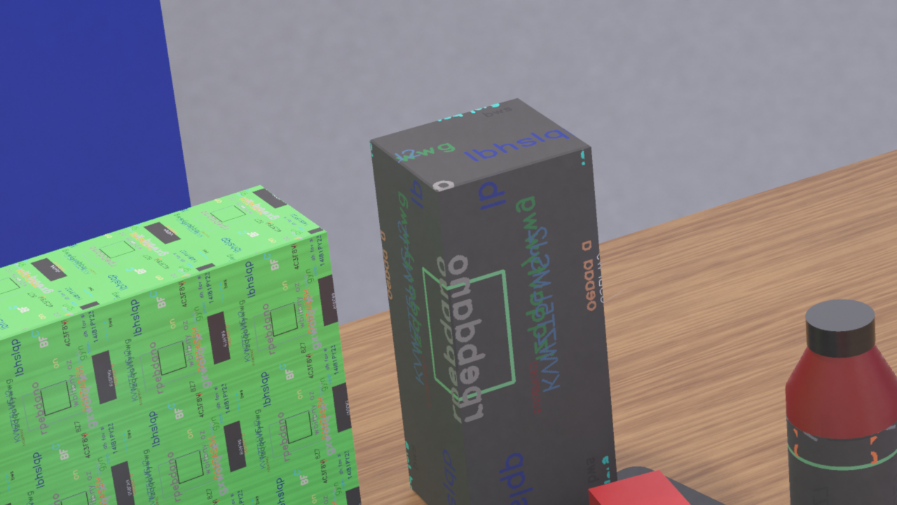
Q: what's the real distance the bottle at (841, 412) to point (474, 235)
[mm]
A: 177 mm
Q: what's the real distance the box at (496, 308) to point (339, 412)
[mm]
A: 100 mm
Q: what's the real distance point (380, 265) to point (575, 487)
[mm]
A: 1844 mm
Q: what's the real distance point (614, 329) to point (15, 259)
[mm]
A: 1387 mm
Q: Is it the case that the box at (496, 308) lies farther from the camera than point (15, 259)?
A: no
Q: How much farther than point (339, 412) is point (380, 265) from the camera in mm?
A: 1953 mm
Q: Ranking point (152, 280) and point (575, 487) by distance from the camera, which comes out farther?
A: point (575, 487)
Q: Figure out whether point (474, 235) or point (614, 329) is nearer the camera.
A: point (474, 235)
